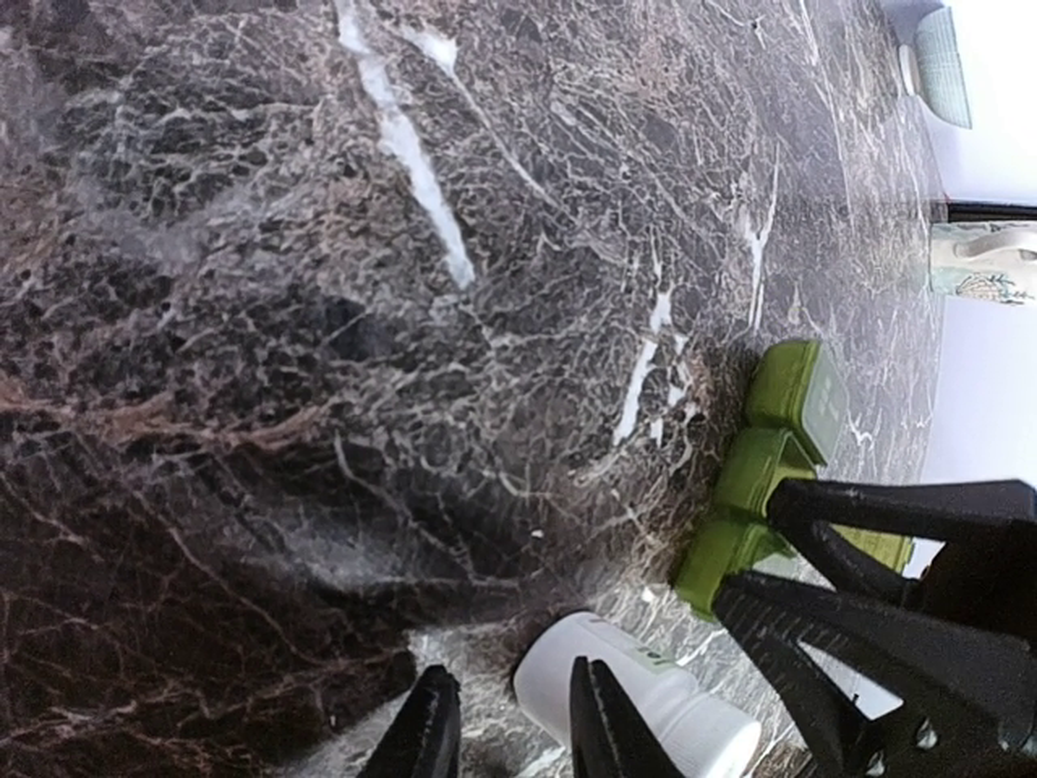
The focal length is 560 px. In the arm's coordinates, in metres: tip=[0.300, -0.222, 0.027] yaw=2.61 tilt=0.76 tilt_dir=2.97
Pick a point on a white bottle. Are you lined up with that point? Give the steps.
White bottle: pixel (704, 733)
Spot straight below the gripper: (467, 650)
Offset right in the image ≈ 0.018 m
Offset up in the image ≈ -0.008 m
Image right, in the arm's axes = (cos(yaw), sin(yaw)) = (cos(2.61), sin(2.61)) = (-0.862, 0.507)
Image up, in the arm's axes = (-sin(yaw), cos(yaw)) = (-0.507, -0.862)
Move = offset right * image right + offset up * image up = 0.018 * (-0.862, 0.507) + (-0.008) * (-0.507, -0.862) = (-0.011, 0.016) m
Goal = tip + move = (0.300, -0.222) + (-0.011, 0.016) = (0.289, -0.206) m
Length of the move = sqrt((-0.011)^2 + 0.016^2) = 0.019 m
Lined up (within 0.02 m)? 0.019 < 0.02, so yes
